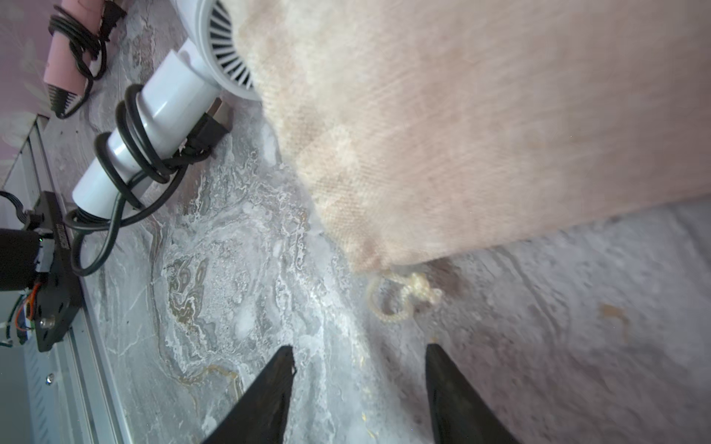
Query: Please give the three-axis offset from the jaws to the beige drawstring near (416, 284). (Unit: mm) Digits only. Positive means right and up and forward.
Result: 27, 12, 27
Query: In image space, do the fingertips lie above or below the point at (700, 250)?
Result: below
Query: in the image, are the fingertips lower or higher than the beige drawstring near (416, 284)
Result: lower
